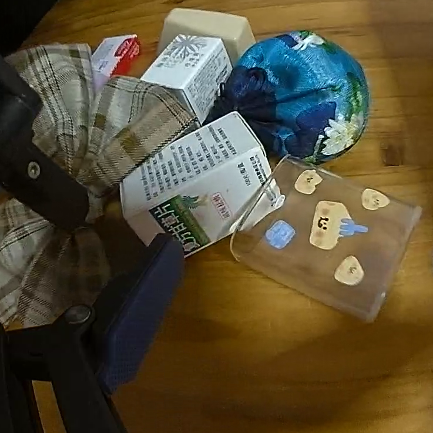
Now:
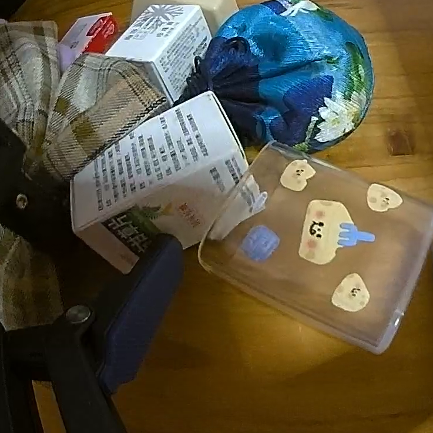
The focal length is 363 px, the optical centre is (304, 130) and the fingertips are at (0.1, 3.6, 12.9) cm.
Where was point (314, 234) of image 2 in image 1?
[321, 227]
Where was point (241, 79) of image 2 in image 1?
[261, 103]
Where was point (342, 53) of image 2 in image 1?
[343, 82]
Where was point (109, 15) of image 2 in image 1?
[134, 37]
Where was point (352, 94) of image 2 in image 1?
[352, 116]
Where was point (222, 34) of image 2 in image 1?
[242, 64]
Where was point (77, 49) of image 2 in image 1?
[107, 69]
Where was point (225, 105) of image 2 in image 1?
[250, 122]
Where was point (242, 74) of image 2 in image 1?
[261, 99]
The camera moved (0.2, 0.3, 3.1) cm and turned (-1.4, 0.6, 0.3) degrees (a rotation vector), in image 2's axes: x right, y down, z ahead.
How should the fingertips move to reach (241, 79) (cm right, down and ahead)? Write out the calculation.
In image 1: (261, 103)
Lens distortion: small
With the camera's turn undone = (261, 103) rotated by (1.4, -0.6, -0.3) degrees = (257, 94)
Shift in x = 257 - 241 = 16 px
Pixels from centre = 257 - 304 = -47 px
Depth = (focal length * move right - pixels from centre * move ahead) / shift = (363 * 0.2 - (-47) * 3.1) / 16 = (72.6 - (-145.7)) / 16 = 218.3 / 16 = 13.6 cm
Right of the camera = (x - centre x) * depth / focal length = (241 - 304) * 13.6 / 363 = -2.4 cm
Down from the camera = (y - centre y) * depth / focal length = (79 - 130) * 13.6 / 363 = -1.9 cm
Offset = (right, down, depth) - fingertips = (-2.4, -1.9, 13.6) - (0.1, 3.6, 12.9) = (-2.5, -5.5, 0.7) cm
Between the fingers? no
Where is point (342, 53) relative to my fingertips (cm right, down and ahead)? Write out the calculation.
In image 1: (343, 82)
Lens distortion: small
With the camera's turn undone = (343, 82) rotated by (1.4, -0.6, -0.3) degrees = (339, 73)
Shift in y = 73 - 53 = 20 px
Pixels from centre = 73 - 130 = -57 px
Depth = (focal length * move down - pixels from centre * move ahead) / shift = (363 * 0.3 - (-57) * 3.1) / 20 = (108.9 - (-176.7)) / 20 = 285.6 / 20 = 14.3 cm
Right of the camera = (x - centre x) * depth / focal length = (342 - 304) * 14.3 / 363 = 1.5 cm
Down from the camera = (y - centre y) * depth / focal length = (53 - 130) * 14.3 / 363 = -3.0 cm
Offset = (right, down, depth) - fingertips = (1.5, -3.0, 14.3) - (0.1, 3.6, 12.9) = (1.4, -6.6, 1.4) cm
Between the fingers? no
